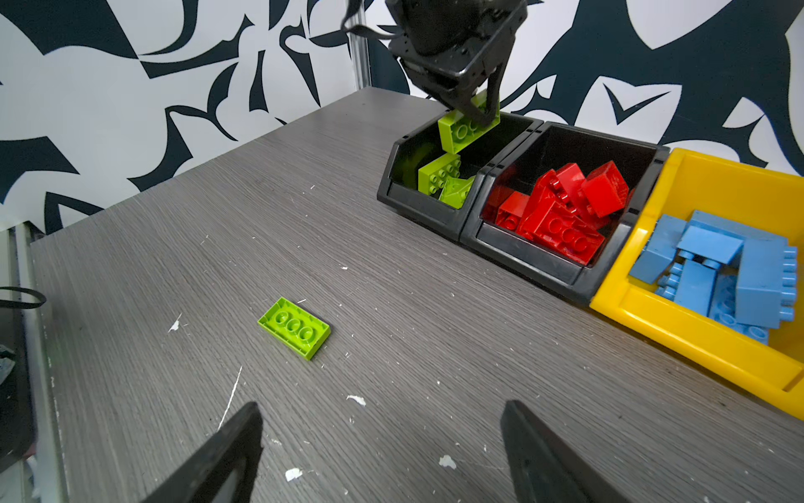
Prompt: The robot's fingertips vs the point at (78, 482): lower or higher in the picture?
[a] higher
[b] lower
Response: [a] higher

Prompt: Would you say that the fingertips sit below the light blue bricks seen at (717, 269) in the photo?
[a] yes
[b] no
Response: [a] yes

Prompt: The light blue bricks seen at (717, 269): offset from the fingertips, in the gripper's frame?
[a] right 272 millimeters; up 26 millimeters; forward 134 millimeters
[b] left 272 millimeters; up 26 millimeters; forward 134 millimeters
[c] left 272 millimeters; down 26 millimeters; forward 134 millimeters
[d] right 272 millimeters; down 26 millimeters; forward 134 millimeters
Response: [d] right 272 millimeters; down 26 millimeters; forward 134 millimeters

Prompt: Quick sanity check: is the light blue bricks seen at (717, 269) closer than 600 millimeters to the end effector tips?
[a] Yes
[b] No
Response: [a] Yes

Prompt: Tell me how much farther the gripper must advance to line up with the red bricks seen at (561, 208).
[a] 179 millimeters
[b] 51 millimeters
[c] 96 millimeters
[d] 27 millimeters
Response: [a] 179 millimeters

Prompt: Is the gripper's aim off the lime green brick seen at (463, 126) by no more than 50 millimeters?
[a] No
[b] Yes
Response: [a] No

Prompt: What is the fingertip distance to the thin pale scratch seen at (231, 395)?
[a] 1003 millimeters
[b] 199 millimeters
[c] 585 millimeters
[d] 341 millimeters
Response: [b] 199 millimeters

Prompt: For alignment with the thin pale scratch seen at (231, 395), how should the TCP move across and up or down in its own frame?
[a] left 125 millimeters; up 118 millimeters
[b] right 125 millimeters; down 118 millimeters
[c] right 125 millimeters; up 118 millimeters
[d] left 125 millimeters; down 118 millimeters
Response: [d] left 125 millimeters; down 118 millimeters

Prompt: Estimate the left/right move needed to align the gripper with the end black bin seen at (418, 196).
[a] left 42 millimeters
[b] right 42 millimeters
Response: [b] right 42 millimeters

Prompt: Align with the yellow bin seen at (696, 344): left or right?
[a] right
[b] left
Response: [a] right

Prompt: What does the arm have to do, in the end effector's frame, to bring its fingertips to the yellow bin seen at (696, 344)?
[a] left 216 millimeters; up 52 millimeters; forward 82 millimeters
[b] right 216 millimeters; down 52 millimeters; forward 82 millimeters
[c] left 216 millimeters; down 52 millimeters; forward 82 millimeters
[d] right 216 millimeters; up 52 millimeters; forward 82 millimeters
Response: [b] right 216 millimeters; down 52 millimeters; forward 82 millimeters

